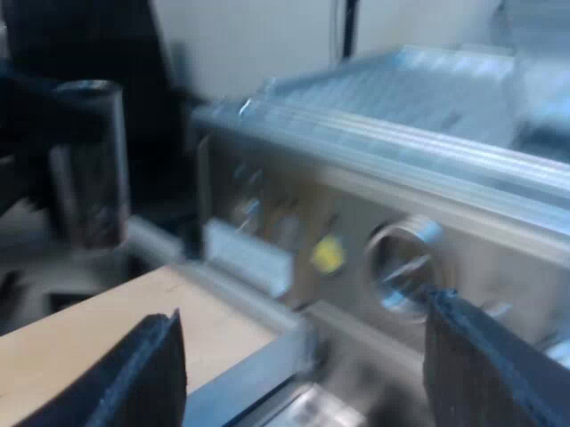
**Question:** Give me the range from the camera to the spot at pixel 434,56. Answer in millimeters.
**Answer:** about 417 millimeters

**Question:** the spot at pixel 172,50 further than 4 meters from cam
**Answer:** no

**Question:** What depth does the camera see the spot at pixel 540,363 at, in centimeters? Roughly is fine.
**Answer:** about 8 centimeters

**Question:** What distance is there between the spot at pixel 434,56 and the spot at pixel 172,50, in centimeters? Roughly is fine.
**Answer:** about 160 centimeters

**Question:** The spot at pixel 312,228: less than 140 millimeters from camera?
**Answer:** no

